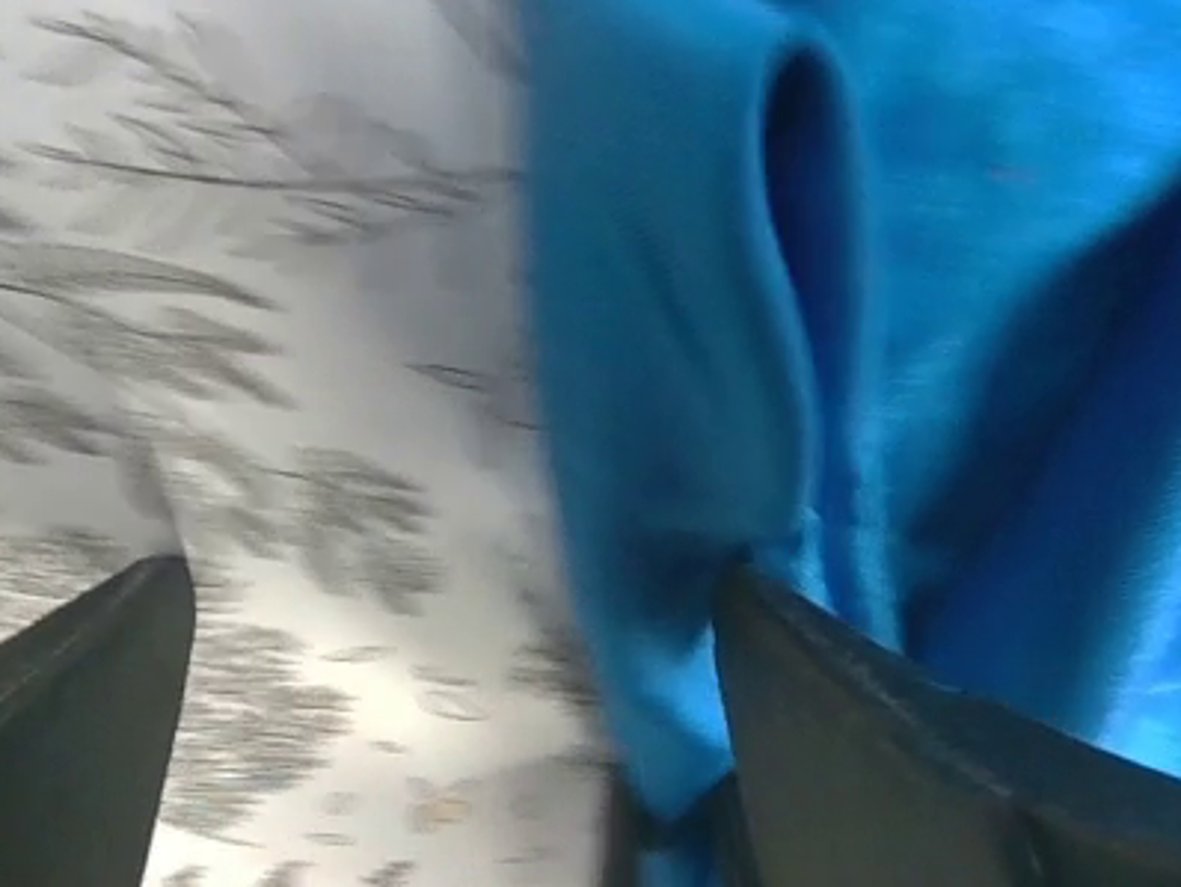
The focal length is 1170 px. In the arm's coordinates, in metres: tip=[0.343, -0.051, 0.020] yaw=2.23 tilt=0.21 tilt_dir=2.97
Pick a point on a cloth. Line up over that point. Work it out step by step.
Cloth: pixel (977, 167)
Going straight down, the gripper lands at: (441, 556)
Gap right in the picture ~ 0.055 m
Gap up in the picture ~ 0.055 m
Picture right, in the arm's axes = (cos(yaw), sin(yaw)) = (cos(2.23), sin(2.23)) = (-0.612, 0.790)
Picture up, in the arm's axes = (-sin(yaw), cos(yaw)) = (-0.790, -0.612)
Move = gap right * picture right + gap up * picture up = 0.055 * (-0.612, 0.790) + 0.055 * (-0.790, -0.612) = (-0.077, 0.010) m
Target = tip + move = (0.343, -0.051) + (-0.077, 0.010) = (0.266, -0.041) m
Distance to move = sqrt((-0.077)**2 + 0.010**2) = 0.078 m
Lined up already (within 0.02 m)? 0.078 >= 0.02, so no
